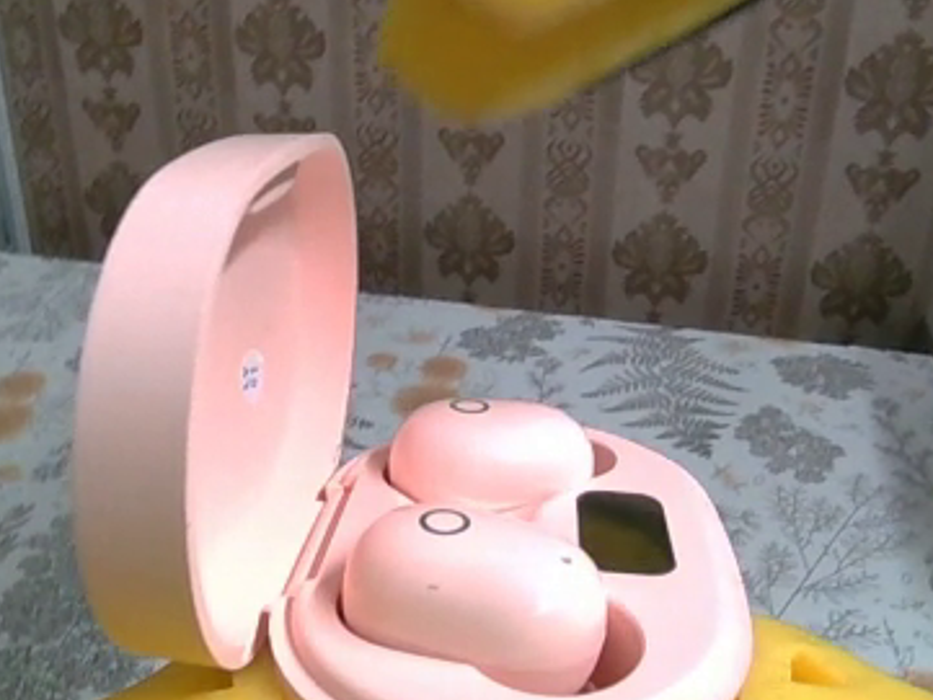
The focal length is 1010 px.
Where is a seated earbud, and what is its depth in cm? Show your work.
Pixel: (489, 592)
Endpoints: (353, 550), (603, 632)
Size in the image = √((603 − 353)² + (632 − 550)²) = 263 px
Actual size ≈ 2.0 cm
Distance from the camera = focal length × actual size ÷ size in the image = 1010 × 2.0 ÷ 263 = 7.7 cm
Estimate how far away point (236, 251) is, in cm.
8.7
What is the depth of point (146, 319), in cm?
6.3
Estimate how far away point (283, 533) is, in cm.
9.2
